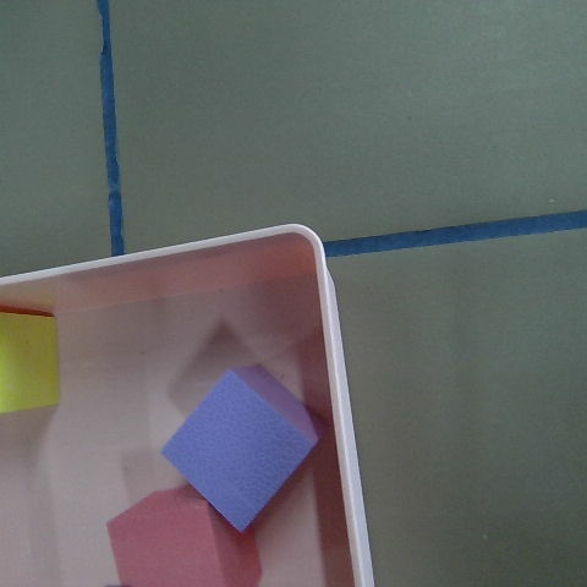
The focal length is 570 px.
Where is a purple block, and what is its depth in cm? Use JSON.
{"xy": [247, 437], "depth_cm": 29.7}
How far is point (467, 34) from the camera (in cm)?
34.3
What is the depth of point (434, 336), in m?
0.34
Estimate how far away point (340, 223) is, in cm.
35.5
